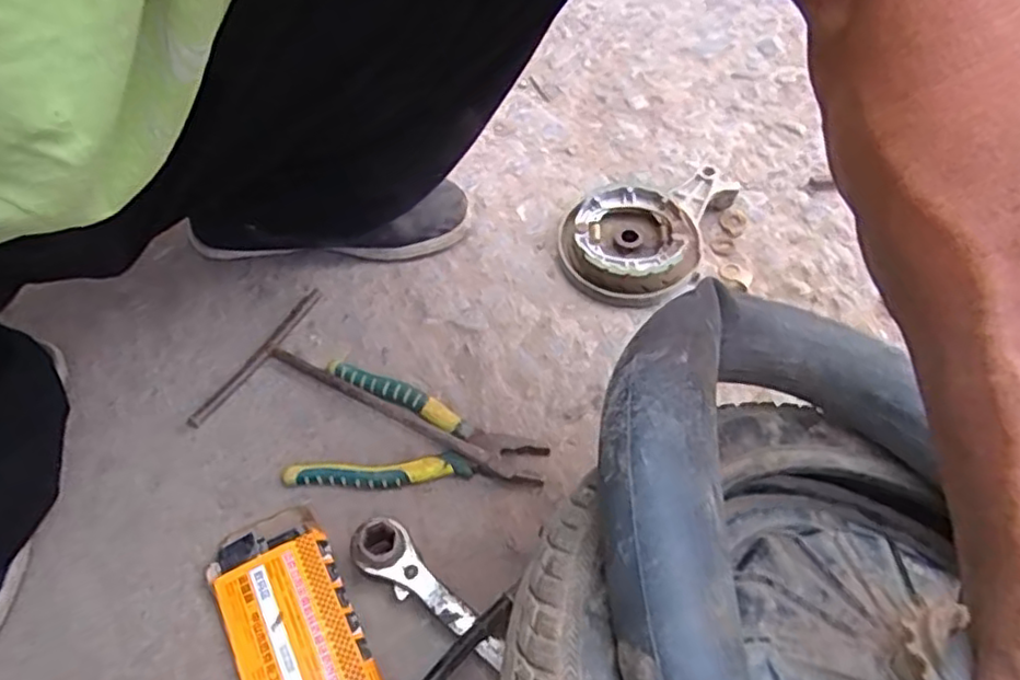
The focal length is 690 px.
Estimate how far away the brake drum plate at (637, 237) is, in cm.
63.0
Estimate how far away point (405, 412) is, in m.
0.51
